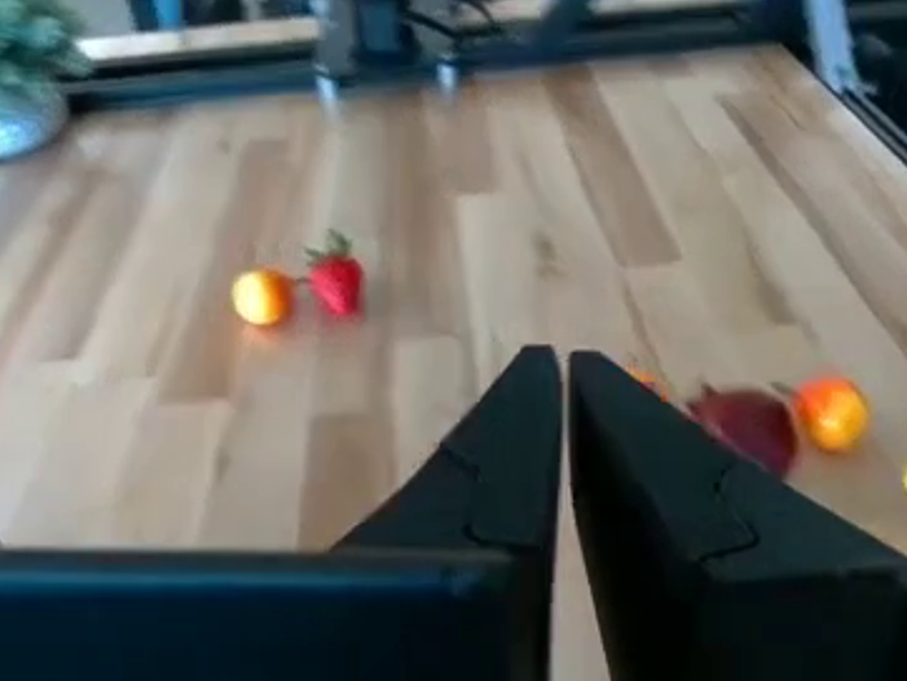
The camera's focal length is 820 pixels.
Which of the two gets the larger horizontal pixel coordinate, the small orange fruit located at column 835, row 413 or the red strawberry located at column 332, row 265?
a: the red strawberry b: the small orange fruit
b

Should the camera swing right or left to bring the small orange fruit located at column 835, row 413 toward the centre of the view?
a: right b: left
a

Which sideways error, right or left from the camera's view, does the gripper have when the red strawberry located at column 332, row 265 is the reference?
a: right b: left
a

